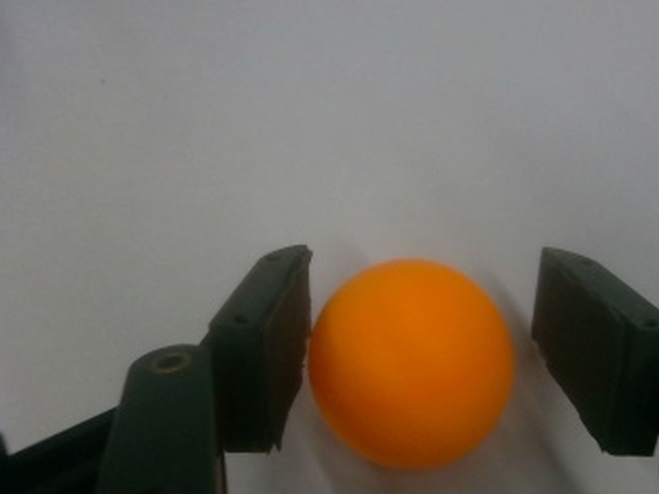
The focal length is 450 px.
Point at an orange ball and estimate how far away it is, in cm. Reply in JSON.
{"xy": [410, 348], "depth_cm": 7.7}
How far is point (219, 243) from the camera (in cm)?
12.7
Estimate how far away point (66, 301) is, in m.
0.12
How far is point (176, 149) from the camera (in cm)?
14.2
